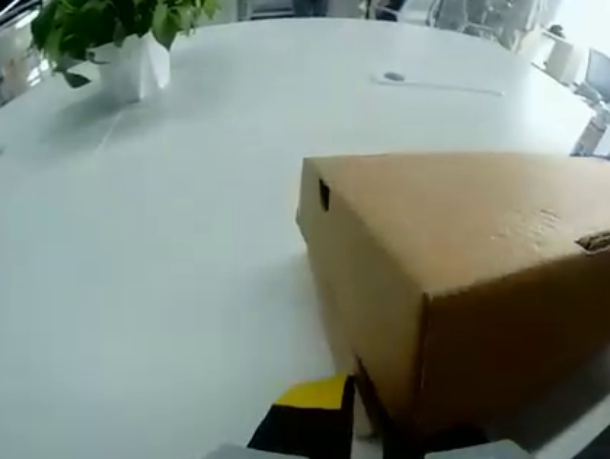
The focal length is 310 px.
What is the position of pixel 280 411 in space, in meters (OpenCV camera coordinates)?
(-0.010, 0.054, 0.081)

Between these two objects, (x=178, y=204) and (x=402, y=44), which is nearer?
(x=178, y=204)

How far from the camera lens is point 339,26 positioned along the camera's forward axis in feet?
2.58

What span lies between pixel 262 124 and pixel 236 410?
33.0 centimetres

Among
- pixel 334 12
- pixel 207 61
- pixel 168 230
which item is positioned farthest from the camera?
pixel 334 12

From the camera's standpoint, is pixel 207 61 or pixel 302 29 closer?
pixel 207 61

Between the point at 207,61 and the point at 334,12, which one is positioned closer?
the point at 207,61

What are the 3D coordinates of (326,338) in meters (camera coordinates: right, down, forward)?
(0.013, 0.076, 0.204)

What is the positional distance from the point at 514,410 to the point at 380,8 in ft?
9.44

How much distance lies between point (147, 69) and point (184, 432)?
0.53 metres

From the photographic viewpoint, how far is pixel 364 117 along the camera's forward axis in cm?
39.9

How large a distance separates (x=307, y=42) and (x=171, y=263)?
63.2cm

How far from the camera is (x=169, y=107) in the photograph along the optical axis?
1.439 ft

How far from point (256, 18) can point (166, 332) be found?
125.21 inches

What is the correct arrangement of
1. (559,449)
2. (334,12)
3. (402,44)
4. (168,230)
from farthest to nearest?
(334,12)
(402,44)
(168,230)
(559,449)

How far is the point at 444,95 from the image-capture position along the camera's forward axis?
46.8cm

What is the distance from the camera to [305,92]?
1.477 feet

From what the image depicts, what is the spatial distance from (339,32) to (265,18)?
7.949 ft

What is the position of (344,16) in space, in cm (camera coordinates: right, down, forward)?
(27.5, -210.3, 251.0)

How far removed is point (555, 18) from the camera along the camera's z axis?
2.55 meters

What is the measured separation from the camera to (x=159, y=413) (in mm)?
168

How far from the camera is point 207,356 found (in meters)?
0.20

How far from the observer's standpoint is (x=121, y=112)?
1.464 ft
